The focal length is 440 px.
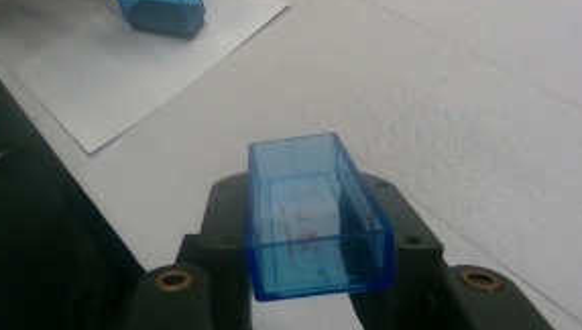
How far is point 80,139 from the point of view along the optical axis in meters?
0.239

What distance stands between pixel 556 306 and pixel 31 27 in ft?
1.126

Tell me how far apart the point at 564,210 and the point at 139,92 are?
22.0cm

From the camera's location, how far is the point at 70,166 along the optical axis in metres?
0.228

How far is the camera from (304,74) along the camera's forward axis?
25.0 centimetres

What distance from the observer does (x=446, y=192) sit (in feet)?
0.657

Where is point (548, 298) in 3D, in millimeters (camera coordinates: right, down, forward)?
(97, 51, 171)

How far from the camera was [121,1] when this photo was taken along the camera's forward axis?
0.268 m

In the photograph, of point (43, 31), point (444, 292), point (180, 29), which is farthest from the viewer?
point (43, 31)

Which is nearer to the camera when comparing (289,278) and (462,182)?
(289,278)

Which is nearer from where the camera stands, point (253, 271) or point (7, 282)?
point (253, 271)

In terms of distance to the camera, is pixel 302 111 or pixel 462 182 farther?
pixel 302 111

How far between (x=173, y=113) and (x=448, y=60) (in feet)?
0.497

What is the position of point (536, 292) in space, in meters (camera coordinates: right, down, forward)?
(0.093, 0.049, 0.172)

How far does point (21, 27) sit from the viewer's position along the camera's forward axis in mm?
302

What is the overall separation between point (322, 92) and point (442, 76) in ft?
0.206

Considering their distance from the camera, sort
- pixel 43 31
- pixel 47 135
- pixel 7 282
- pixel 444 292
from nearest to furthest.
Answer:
pixel 444 292 → pixel 7 282 → pixel 47 135 → pixel 43 31

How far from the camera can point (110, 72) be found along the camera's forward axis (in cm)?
26.6

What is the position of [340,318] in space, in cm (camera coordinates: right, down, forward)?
(1.9, 6.1, 17.3)

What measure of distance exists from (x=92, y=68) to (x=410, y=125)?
192 millimetres

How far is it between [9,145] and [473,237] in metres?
0.252

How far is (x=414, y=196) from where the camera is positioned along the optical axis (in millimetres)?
201

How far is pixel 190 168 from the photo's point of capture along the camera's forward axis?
0.221 metres
